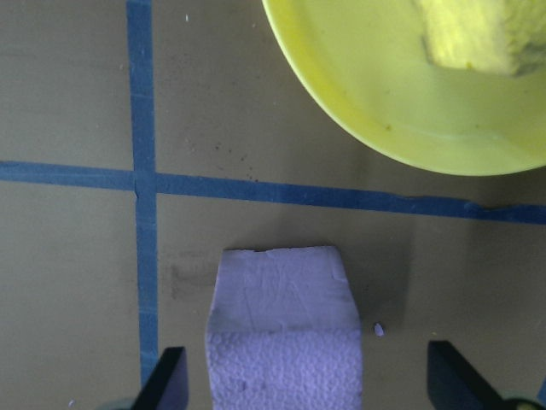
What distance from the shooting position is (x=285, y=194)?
0.187 meters

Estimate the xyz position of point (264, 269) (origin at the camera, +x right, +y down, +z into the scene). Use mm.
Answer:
(-5, 29, 179)

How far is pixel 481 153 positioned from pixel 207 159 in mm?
118

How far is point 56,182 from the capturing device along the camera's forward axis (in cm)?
18.4

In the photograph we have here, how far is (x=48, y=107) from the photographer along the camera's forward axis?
0.171 metres

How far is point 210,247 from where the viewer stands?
0.197m

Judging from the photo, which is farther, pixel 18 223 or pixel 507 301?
pixel 507 301

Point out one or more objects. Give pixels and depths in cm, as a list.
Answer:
- purple block (286,333): 14.1 cm

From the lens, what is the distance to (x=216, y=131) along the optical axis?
176 millimetres

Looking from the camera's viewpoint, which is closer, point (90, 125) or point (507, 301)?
point (90, 125)

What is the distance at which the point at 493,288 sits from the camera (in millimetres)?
208

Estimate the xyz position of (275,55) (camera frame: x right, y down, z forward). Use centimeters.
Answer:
(0.0, -6.2, 16.5)

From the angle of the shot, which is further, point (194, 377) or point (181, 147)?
point (194, 377)

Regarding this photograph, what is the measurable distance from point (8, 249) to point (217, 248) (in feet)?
0.342

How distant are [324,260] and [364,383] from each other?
96 millimetres

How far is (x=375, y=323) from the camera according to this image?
21.5 cm

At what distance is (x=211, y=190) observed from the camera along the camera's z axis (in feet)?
0.612

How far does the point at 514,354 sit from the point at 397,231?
11.0 cm
